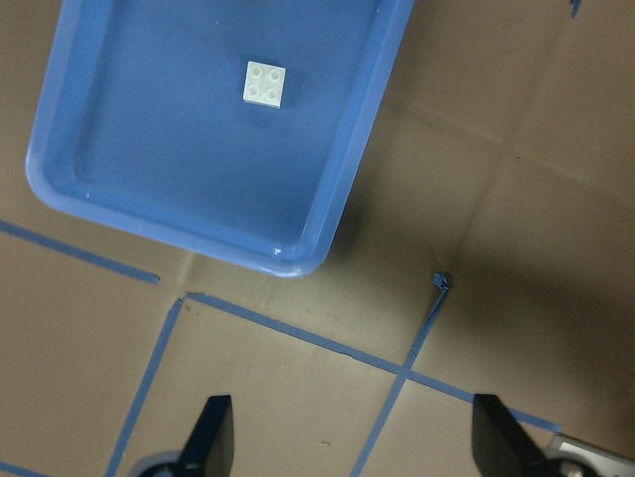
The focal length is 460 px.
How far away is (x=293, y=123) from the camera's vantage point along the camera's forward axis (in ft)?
1.368

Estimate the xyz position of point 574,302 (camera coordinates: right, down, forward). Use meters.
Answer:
(0.263, 0.066, 0.471)

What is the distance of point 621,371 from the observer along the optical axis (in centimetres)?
49.0

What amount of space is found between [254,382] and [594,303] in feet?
1.169

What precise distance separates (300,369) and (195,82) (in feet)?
0.946

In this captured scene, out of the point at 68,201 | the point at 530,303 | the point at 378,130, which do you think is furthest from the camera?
the point at 530,303

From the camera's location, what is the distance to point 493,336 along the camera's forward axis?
0.472 metres

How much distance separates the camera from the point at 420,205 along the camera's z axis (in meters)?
0.440

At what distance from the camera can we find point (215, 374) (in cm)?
45.8

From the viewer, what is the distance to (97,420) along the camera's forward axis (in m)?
0.458

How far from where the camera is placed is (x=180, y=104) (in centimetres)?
40.8

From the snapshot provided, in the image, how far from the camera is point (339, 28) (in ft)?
1.326

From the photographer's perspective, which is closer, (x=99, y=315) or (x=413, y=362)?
(x=99, y=315)

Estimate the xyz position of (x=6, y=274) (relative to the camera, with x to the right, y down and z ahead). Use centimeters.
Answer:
(-28.7, 3.4, 42.6)

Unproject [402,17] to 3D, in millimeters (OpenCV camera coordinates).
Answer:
(68, -178, 373)

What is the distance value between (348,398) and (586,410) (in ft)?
0.857

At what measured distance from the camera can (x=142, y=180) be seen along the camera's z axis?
0.417m

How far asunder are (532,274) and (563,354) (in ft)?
0.317

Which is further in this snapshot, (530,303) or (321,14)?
(530,303)

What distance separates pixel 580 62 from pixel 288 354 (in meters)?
0.391

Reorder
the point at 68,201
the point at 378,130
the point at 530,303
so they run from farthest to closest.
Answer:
the point at 530,303 > the point at 378,130 > the point at 68,201

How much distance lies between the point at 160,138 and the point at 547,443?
1.659ft

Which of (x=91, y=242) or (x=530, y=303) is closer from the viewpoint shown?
(x=91, y=242)
